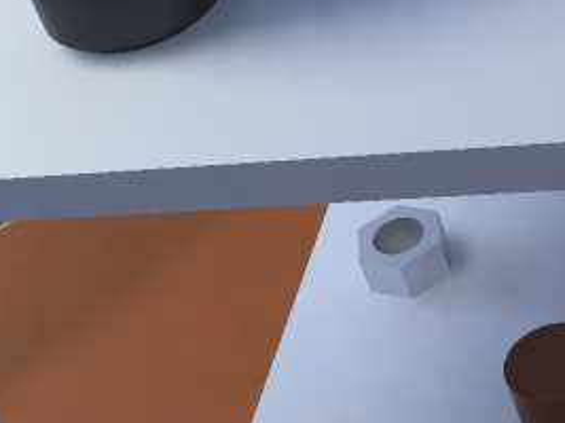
What is the distance between the nut seen at (407, 265) and the spot at pixel (191, 333), measured point to point? about 12.7 cm
The spot at pixel (326, 235) or the spot at pixel (549, 398): which one is nearer the camera? the spot at pixel (549, 398)
For this image, determine the depth of the nut seen at (407, 265). about 100.0 cm
